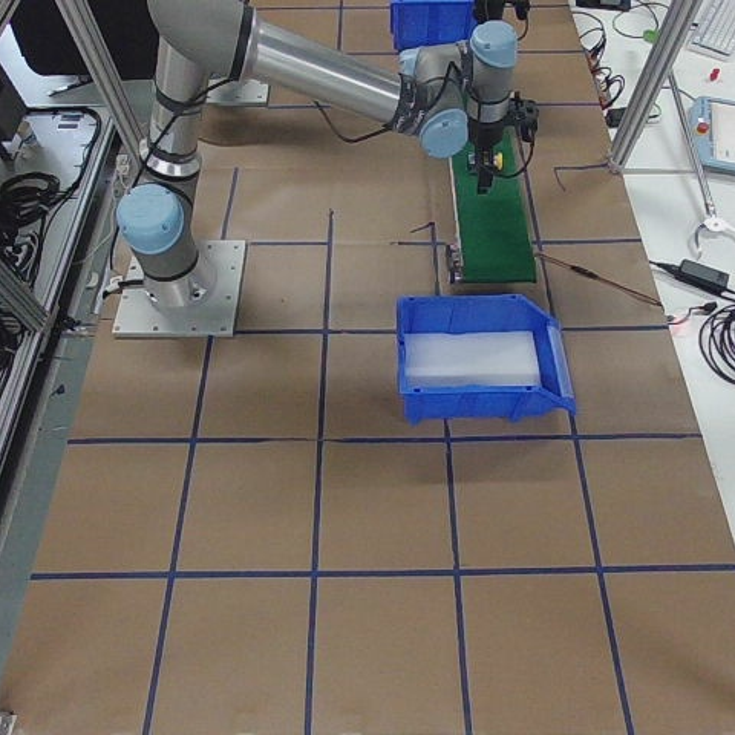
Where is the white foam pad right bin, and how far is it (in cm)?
(434, 359), 111.4 cm
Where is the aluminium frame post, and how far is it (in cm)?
(674, 31), 109.9 cm
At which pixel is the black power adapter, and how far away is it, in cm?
(695, 271), 132.4 cm
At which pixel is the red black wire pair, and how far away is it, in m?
(587, 274), 1.247 m
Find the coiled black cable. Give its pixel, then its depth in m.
(720, 339), 1.244 m
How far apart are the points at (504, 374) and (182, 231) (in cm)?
66.8
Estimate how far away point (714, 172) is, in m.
1.49
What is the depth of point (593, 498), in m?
1.00
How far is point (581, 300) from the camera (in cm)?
121.6
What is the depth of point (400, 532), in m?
0.98
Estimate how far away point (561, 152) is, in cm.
144.4
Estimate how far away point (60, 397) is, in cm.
200.1
